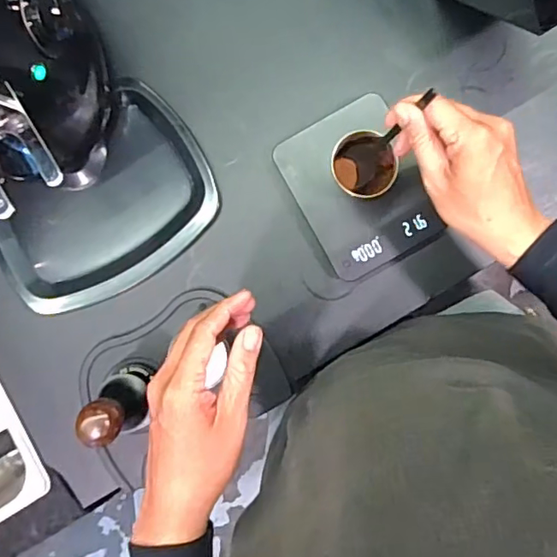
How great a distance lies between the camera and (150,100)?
56.0 cm

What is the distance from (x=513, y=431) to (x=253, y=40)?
447 millimetres

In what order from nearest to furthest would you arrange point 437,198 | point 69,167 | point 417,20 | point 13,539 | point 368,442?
point 368,442, point 437,198, point 417,20, point 69,167, point 13,539

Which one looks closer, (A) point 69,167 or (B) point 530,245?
(B) point 530,245

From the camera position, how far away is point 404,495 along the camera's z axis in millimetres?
294

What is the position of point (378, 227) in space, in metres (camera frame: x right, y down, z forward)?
(0.101, -0.054, 0.525)

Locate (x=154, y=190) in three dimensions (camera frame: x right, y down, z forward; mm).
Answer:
(-144, -108, 629)

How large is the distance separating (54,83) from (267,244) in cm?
26.2

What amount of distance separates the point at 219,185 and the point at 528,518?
1.400 feet

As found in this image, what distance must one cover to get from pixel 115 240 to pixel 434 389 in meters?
0.406

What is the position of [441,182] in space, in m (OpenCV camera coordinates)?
(0.121, -0.072, 0.379)

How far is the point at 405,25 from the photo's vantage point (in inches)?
20.65

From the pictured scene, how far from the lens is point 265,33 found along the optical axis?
0.546m

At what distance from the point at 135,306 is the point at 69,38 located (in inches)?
10.98

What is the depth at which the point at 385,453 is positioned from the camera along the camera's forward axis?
1.093 feet

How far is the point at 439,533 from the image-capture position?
258 mm

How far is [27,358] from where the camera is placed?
619 mm

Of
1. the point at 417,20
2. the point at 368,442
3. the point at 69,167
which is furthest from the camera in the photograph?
the point at 69,167

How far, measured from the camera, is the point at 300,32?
1.773 ft

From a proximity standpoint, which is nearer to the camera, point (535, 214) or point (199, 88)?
point (535, 214)

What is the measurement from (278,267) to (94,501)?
1.031ft

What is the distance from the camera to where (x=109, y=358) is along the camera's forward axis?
1.966 ft

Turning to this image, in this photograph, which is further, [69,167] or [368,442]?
[69,167]
